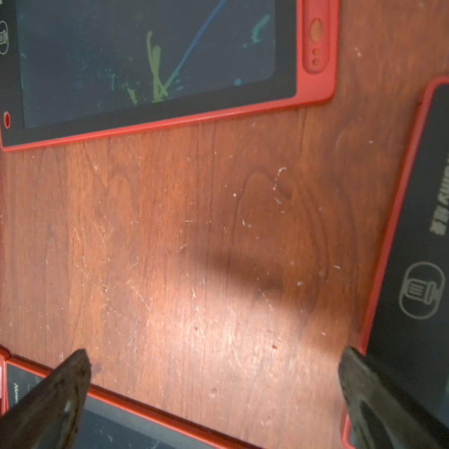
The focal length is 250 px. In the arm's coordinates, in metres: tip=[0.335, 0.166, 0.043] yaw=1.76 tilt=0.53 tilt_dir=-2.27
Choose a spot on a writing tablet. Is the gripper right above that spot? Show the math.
Writing tablet: at (109, 67)
Going straight down, the gripper lands at: (242, 328)
Error right in the image: about -0.077 m
Error up in the image: about 0.129 m
Image right, in the arm's axes = (cos(yaw), sin(yaw)) = (cos(1.76), sin(1.76)) = (-0.188, 0.982)
Image up, in the arm's axes = (-sin(yaw), cos(yaw)) = (-0.982, -0.188)
Move = error right * image right + error up * image up = -0.077 * (-0.188, 0.982) + 0.129 * (-0.982, -0.188) = (-0.112, -0.100) m
Target = tip + move = (0.335, 0.166) + (-0.112, -0.100) = (0.223, 0.066) m
Length of the move = sqrt((-0.112)^2 + (-0.100)^2) = 0.150 m
Lined up (within 0.02 m)? 0.150 >= 0.02, so no
